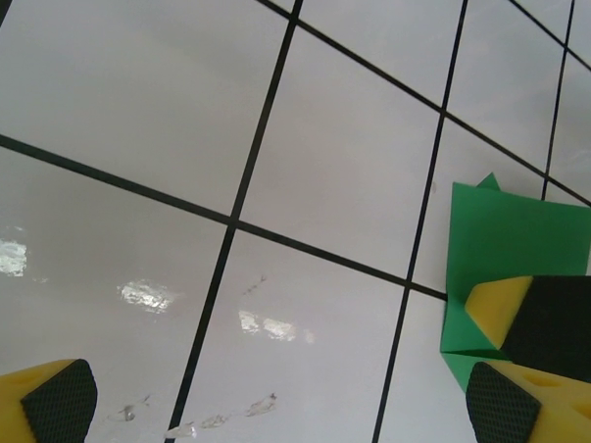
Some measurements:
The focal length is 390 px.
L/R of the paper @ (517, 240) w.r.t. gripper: right
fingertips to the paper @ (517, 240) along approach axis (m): 0.15
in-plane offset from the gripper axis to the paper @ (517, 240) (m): right: 0.15, down: 0.04
